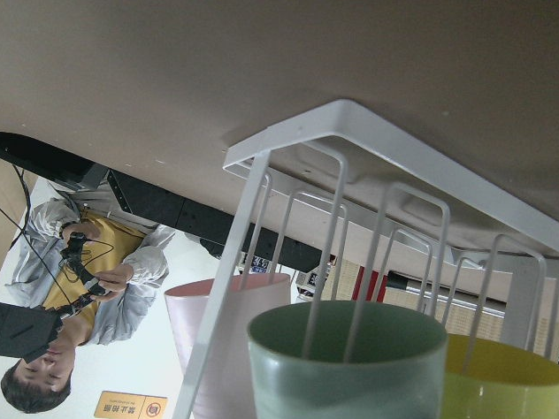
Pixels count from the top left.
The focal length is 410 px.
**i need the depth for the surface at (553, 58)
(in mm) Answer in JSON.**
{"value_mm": 98}

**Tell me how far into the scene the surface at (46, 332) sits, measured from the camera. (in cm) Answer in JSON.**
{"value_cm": 102.0}

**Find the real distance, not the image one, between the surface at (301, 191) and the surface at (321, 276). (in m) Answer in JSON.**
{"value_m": 0.094}

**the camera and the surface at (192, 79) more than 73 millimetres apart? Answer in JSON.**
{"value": true}

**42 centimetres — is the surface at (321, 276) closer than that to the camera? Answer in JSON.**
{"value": true}

